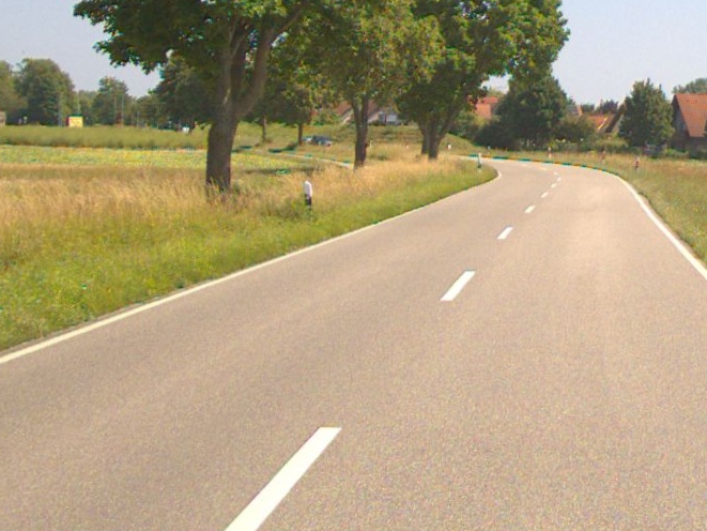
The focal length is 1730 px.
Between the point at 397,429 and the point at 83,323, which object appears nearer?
the point at 397,429

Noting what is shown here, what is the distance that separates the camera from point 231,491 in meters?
8.07

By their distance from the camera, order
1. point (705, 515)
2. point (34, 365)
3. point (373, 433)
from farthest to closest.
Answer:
point (34, 365)
point (373, 433)
point (705, 515)

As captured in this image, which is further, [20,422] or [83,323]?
[83,323]

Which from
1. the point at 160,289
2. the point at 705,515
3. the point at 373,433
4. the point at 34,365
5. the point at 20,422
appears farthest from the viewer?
the point at 160,289

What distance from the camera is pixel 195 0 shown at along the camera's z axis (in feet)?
117

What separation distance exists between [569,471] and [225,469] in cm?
164

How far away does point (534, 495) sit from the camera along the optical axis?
7797mm

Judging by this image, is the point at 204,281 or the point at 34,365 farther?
the point at 204,281

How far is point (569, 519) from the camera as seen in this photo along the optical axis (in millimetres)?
7199

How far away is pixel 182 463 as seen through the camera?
8.78 metres

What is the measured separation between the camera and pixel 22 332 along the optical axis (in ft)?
47.3

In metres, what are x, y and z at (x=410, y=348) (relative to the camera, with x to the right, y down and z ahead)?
(0.43, 0.61, 13.33)

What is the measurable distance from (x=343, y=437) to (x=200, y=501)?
5.80 feet

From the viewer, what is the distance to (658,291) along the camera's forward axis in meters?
18.6

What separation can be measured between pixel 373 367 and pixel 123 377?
168cm

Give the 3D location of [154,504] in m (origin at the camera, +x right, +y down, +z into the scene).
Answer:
(-0.84, 0.97, 7.77)

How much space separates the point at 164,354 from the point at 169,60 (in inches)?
866

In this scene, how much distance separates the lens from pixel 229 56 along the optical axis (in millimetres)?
36375

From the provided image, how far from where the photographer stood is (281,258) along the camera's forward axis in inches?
965

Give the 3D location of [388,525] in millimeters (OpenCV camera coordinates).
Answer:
(153, 1011, 7245)

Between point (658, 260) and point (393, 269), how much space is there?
4.07 meters

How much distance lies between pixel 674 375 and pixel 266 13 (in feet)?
74.7
